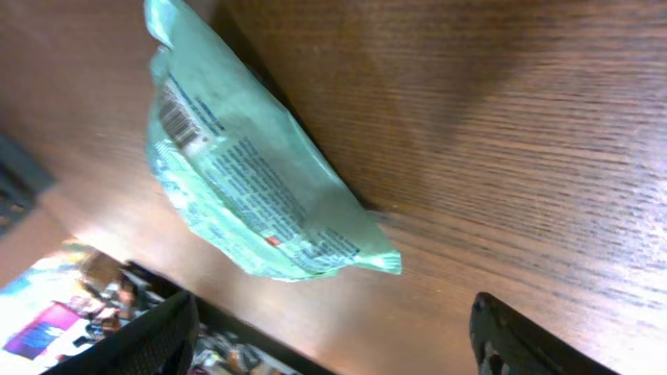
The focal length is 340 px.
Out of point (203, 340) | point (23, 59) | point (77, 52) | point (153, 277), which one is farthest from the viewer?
point (153, 277)

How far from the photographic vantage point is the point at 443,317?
0.185m

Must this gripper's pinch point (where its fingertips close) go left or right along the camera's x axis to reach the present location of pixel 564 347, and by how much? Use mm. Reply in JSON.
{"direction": "right", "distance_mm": 45}

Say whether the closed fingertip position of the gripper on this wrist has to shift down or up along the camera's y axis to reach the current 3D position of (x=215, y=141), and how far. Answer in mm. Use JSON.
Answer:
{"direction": "up", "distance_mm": 49}

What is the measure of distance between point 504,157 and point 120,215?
1.510 feet

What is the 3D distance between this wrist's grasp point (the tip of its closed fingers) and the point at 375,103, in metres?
0.067

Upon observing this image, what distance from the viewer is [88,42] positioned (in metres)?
0.182

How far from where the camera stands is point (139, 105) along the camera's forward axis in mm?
200

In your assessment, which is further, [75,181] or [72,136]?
[75,181]

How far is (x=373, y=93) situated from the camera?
0.363ft

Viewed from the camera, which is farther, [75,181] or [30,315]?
[30,315]

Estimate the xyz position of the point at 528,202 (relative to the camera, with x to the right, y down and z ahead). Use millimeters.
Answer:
(64, 5, 108)

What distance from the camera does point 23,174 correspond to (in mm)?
463

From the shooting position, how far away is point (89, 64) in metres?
0.197

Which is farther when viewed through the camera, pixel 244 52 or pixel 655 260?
pixel 244 52

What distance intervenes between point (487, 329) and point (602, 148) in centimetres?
5.5

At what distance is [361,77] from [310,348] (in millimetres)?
358

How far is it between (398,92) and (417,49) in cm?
1.5

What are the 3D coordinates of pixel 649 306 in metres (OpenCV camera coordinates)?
(0.106, 0.040, 0.111)

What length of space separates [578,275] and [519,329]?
0.066 meters

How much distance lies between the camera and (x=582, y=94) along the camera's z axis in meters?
0.080

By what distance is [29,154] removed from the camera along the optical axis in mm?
463

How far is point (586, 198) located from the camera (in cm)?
9.7

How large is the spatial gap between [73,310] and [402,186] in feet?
8.414

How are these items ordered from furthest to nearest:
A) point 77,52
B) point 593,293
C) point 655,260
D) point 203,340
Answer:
point 203,340
point 77,52
point 593,293
point 655,260

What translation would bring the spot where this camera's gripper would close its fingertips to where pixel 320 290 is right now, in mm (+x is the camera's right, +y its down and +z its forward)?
(-7, 42, 155)

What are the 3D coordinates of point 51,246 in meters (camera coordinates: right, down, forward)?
(-0.711, 0.153, 0.853)
